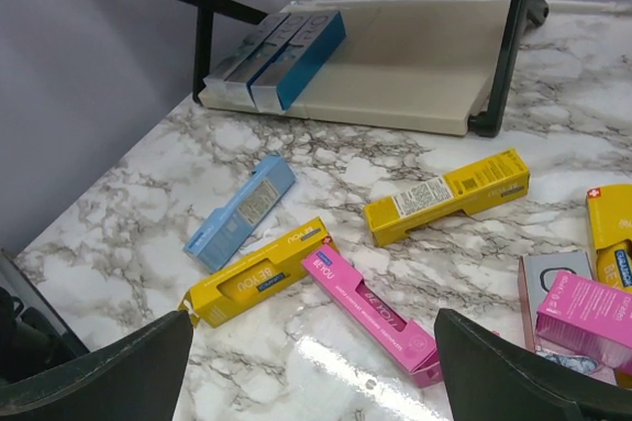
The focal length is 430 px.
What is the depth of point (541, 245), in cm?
39.2
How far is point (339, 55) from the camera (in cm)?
64.7
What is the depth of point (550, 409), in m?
0.071
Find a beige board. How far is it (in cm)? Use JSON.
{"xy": [414, 63], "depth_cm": 57.2}
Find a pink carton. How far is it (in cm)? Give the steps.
Location: (622, 329)
Edge pixels: (602, 362), (630, 294)
Apparent span = √((630 - 602)² + (362 - 294)²) = 74 px
True span ≈ 4.8 cm
Distance from the camera = focal length × true span / apparent span = 430 × 4.8 / 74 = 27.9 cm
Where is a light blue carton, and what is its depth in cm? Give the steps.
Location: (229, 226)
Edge pixels: (200, 261), (284, 159)
Apparent span = √((284 - 200)² + (261 - 159)²) = 132 px
True span ≈ 15.9 cm
Distance from the camera = focal length × true span / apparent span = 430 × 15.9 / 132 = 51.8 cm
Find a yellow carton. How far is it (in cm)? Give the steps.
Location: (495, 180)
Edge pixels: (369, 227), (528, 168)
Apparent span = √((528 - 369)² + (227 - 168)²) = 170 px
True span ≈ 15.8 cm
Distance from the camera = focal length × true span / apparent span = 430 × 15.8 / 170 = 40.0 cm
